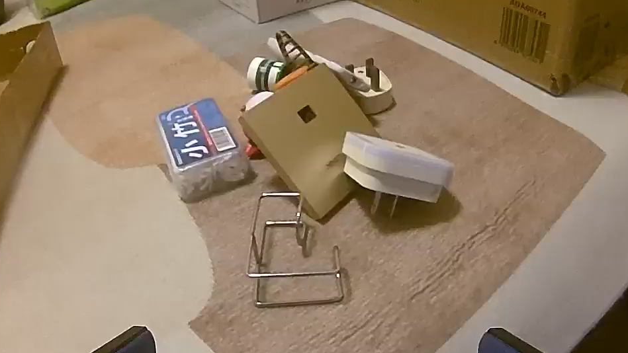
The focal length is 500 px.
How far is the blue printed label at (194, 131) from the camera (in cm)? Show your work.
Physical size ≈ 4.9 cm
Endpoints: (166, 142), (225, 121)
Size in pixels = √((225 - 166)² + (142 - 121)²) = 63 px
Distance = focal length × physical size / size in pixels = 500 × 4.9 / 63 = 38.9 cm
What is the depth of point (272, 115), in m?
0.34
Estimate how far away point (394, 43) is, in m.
0.52
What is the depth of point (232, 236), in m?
0.33
